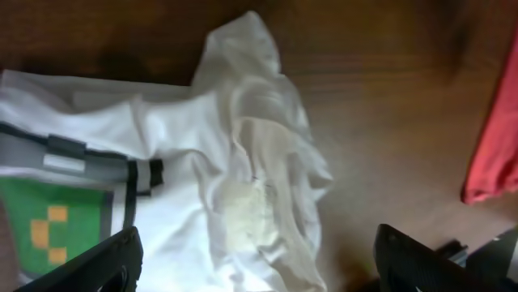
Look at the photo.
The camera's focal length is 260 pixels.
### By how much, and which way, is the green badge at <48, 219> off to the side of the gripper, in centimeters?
Around 13.0 centimeters left.

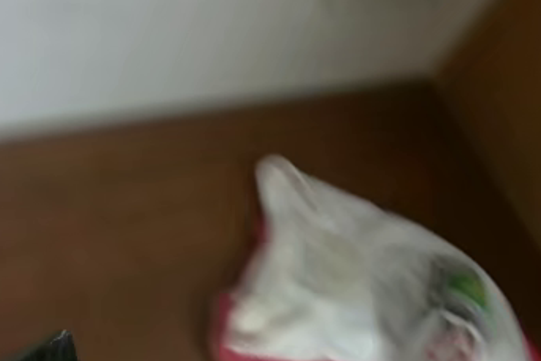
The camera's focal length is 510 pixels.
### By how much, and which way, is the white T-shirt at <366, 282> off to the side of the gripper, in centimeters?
Around 4.0 centimeters right.

